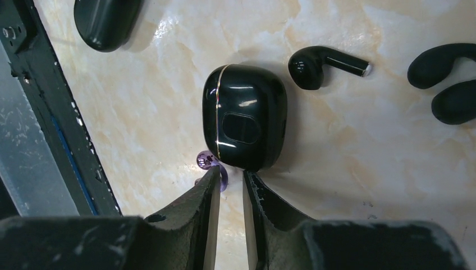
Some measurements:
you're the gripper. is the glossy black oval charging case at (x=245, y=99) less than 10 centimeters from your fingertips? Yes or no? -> yes
